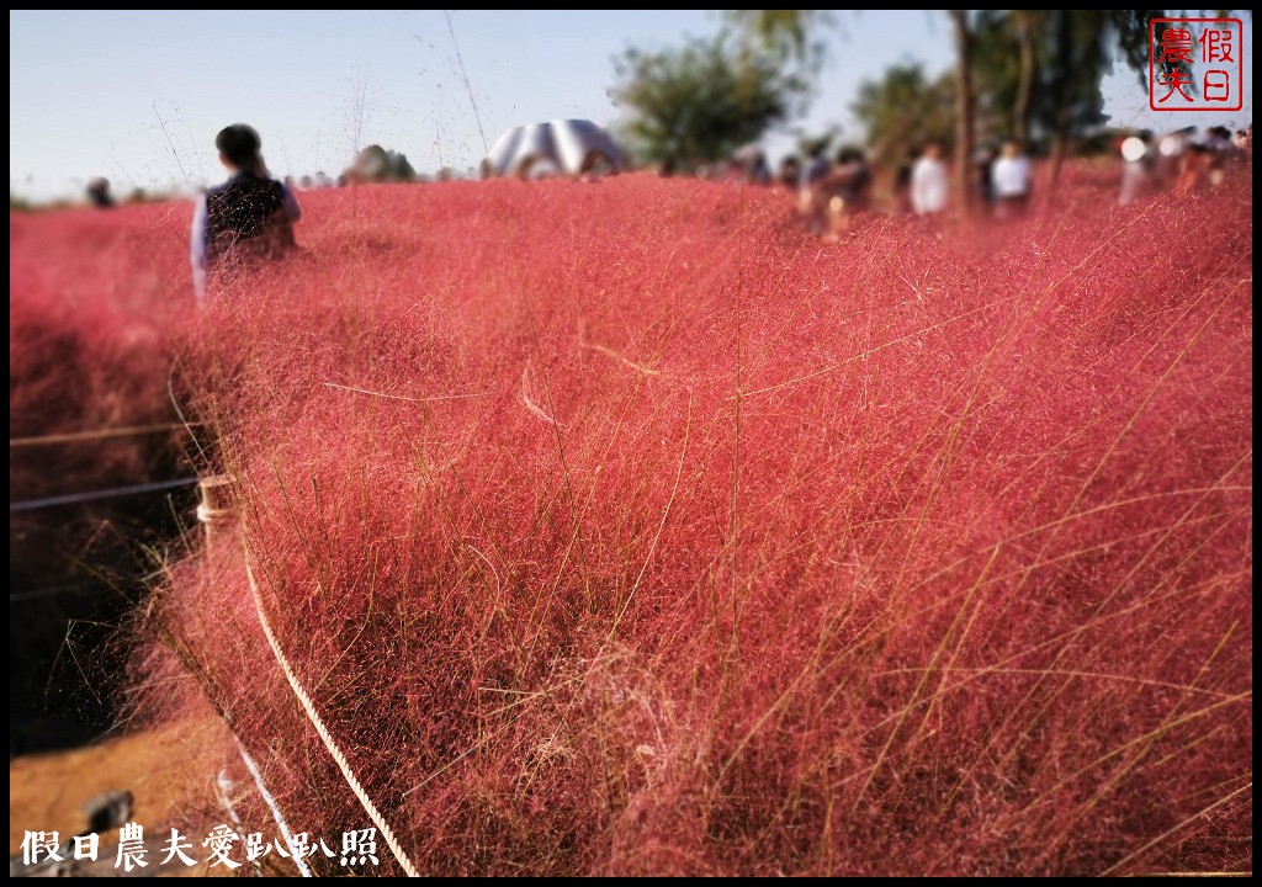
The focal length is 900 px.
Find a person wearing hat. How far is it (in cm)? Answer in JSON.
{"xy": [242, 212], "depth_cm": 399.0}
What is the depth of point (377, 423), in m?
3.85
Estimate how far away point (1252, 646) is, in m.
2.60
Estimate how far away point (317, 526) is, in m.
3.68
